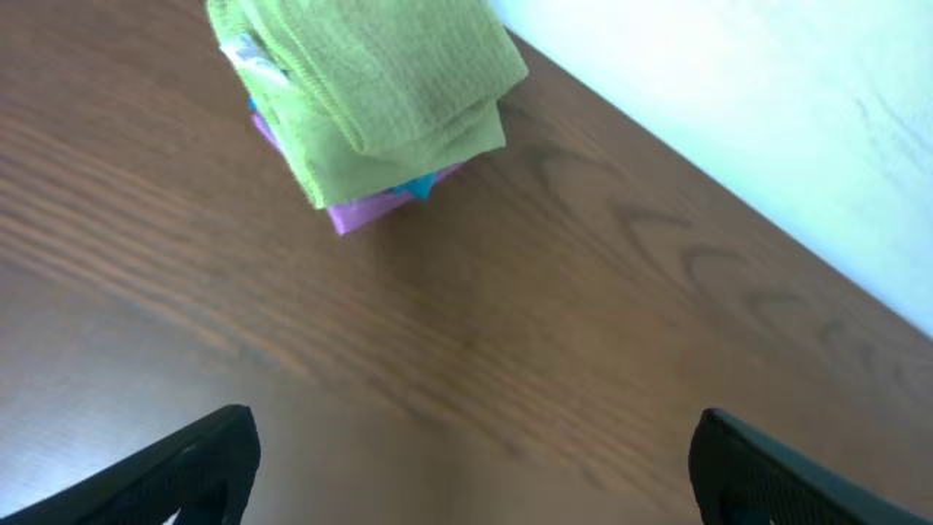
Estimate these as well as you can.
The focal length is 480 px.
Need to align with the green cloth at pixel <400, 67>: what's my horizontal and vertical correction? Reply in plain English.
The lateral and vertical move bringing the gripper in line with the green cloth at pixel <400, 67> is 41 millimeters to the left and 53 millimeters up.
Hey, is the purple cloth at pixel <357, 212> within 100 millimeters of your fingertips right now? Reply YES or NO.
NO
Could you estimate how far the green cloth at pixel <400, 67> is from the camera? Reply in plain English.
The distance between the lens and the green cloth at pixel <400, 67> is 281 millimeters.
